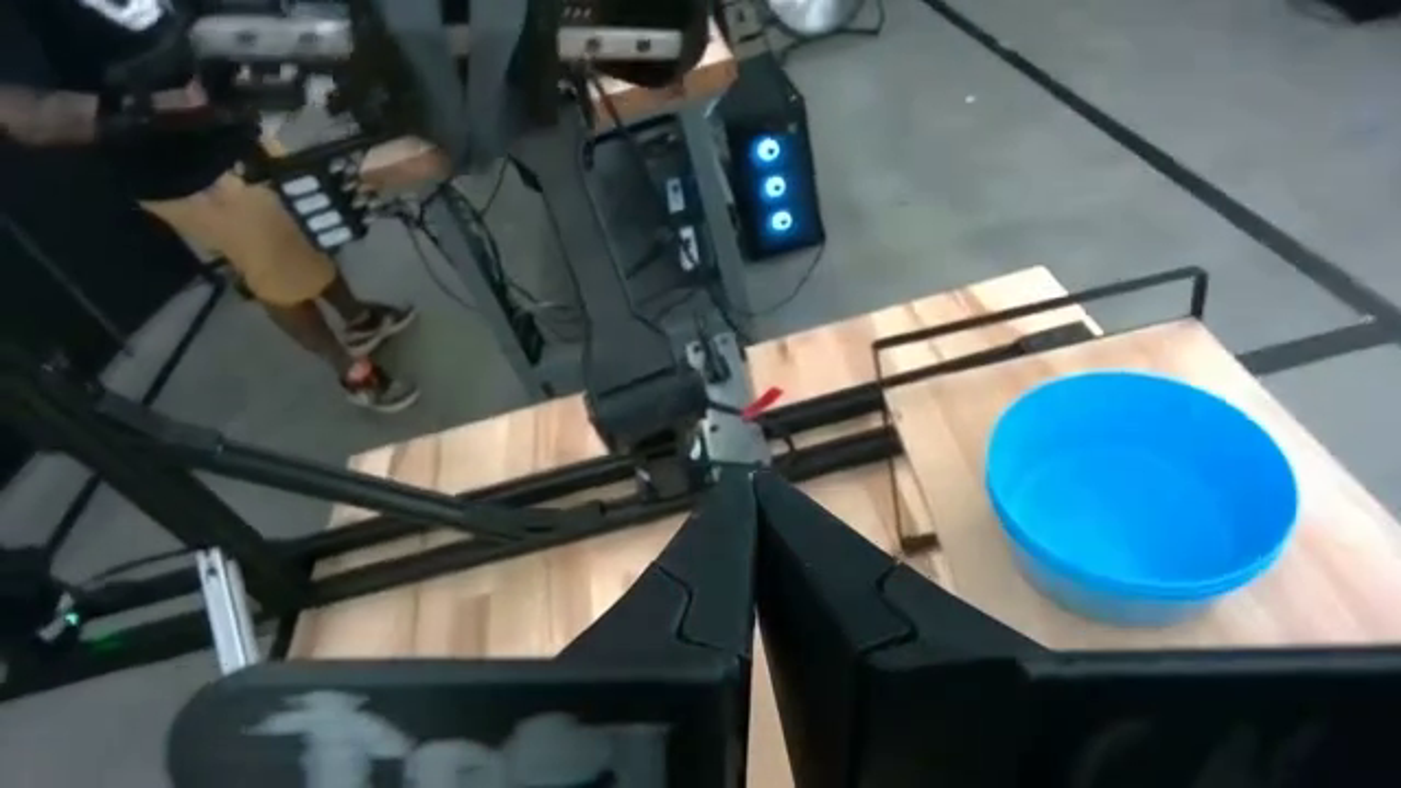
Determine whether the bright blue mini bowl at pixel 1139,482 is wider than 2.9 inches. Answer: Yep.
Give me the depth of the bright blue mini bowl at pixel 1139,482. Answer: 34.3 centimeters.
